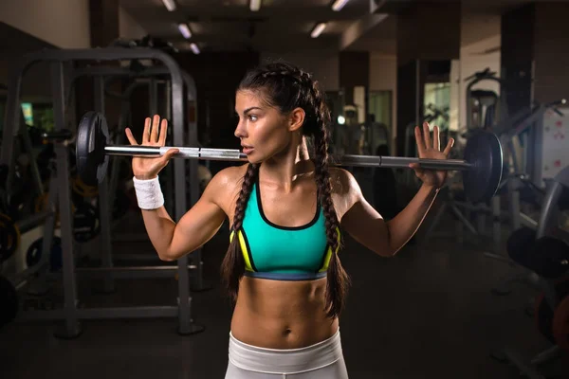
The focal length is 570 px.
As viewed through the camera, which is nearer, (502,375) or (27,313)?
(502,375)

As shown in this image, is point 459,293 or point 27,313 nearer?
point 27,313

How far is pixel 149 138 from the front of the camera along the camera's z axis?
1152mm

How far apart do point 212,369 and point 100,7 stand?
4.49m

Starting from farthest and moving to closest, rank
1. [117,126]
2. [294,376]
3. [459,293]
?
[117,126], [459,293], [294,376]

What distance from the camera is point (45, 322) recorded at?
3.06m

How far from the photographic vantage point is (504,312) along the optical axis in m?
3.15

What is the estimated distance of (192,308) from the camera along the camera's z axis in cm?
329

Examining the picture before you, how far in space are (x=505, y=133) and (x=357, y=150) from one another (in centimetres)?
324

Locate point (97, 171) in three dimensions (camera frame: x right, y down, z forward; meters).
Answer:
(-0.38, -0.04, 1.16)

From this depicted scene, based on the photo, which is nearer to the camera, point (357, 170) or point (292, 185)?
point (292, 185)

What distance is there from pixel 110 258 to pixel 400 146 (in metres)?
4.18

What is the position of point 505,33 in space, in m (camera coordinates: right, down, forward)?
(2.90, -2.05, 7.43)

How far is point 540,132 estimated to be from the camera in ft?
16.6

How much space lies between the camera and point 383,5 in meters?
6.80

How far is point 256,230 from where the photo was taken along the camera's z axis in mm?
1048

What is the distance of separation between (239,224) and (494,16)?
303 inches

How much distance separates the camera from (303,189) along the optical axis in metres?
1.11

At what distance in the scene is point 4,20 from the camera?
353 centimetres

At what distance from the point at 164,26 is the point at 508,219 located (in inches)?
254

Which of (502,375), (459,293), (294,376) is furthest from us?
(459,293)

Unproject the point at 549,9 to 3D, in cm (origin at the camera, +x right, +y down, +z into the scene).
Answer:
(309, -211, 661)

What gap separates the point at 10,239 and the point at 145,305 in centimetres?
96
